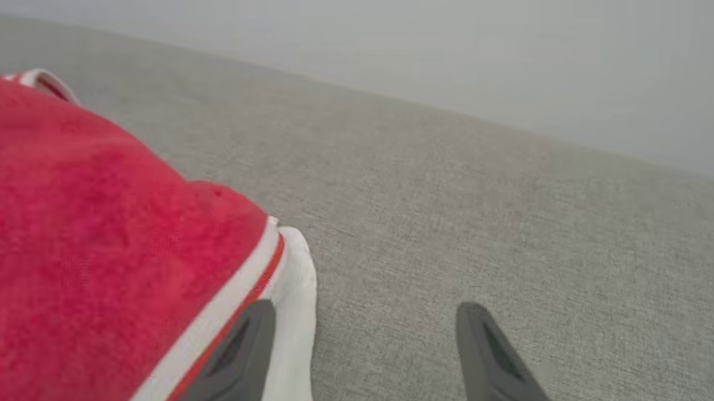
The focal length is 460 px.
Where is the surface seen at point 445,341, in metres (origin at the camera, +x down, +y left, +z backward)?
(0.053, -0.033, -0.170)

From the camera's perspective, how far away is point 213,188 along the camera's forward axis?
160mm

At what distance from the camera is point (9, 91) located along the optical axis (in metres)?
0.132

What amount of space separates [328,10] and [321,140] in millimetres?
223

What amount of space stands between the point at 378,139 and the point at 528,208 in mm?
94

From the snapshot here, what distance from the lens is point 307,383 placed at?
0.154 m

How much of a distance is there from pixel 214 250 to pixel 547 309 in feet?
0.429

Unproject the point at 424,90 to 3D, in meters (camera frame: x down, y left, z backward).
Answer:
(-0.107, -0.066, -0.459)

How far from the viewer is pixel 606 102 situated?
16.10 inches

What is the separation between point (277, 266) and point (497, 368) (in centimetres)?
8.6

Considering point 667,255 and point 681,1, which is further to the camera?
point 681,1

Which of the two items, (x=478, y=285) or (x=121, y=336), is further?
(x=478, y=285)

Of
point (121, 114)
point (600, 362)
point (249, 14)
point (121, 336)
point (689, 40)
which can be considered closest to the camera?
point (121, 336)

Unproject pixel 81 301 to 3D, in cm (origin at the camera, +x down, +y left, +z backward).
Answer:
(2.5, 6.8, -11.2)

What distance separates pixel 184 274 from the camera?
0.131m

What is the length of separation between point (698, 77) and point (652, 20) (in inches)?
2.50

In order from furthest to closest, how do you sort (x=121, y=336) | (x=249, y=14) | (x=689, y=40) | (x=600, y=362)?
(x=249, y=14), (x=689, y=40), (x=600, y=362), (x=121, y=336)

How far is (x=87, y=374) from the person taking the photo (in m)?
0.107

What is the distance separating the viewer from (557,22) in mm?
384

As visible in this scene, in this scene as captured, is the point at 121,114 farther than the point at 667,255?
Yes

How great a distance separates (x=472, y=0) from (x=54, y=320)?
1.263 ft

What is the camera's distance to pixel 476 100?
1.470 feet

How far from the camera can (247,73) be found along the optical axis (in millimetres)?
335
